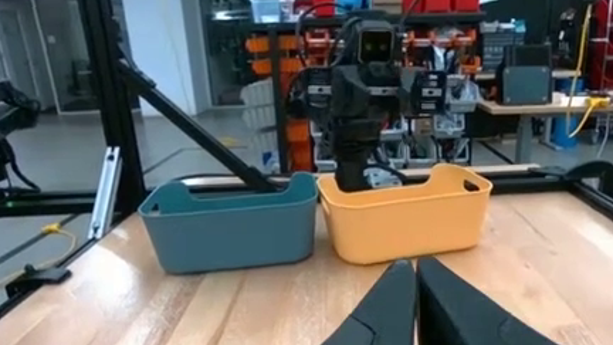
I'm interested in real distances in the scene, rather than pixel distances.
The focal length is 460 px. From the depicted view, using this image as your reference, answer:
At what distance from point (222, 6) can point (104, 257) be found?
15.756ft

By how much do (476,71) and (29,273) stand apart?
2.187 metres

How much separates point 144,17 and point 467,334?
5.591m

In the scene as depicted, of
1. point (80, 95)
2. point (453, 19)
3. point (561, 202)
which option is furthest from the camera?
point (80, 95)

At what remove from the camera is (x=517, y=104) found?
226.0 centimetres

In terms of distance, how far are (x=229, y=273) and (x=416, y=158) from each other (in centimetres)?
197.2

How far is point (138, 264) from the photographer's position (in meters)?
0.594

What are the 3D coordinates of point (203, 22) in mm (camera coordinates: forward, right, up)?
(5092, -1053, 1574)

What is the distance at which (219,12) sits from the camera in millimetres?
5045

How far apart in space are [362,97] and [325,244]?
198 mm

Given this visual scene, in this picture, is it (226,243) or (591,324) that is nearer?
(591,324)

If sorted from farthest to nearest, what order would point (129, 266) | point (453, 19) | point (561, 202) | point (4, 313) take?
point (453, 19)
point (561, 202)
point (129, 266)
point (4, 313)

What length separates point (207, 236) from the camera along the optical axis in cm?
53.1

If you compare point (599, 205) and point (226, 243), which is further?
point (599, 205)

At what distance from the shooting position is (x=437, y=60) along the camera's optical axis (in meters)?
2.218

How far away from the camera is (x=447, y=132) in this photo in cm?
222.6

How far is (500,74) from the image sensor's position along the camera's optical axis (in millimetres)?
2284

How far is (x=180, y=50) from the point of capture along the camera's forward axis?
512.9 centimetres

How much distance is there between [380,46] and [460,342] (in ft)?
1.843

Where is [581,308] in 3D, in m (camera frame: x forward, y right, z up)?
(0.399, 0.261, -0.129)

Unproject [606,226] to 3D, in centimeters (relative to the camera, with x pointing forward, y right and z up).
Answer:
(57.6, 41.1, -7.3)

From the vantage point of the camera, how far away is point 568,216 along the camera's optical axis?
62.2 cm

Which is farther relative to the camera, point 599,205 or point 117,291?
point 599,205
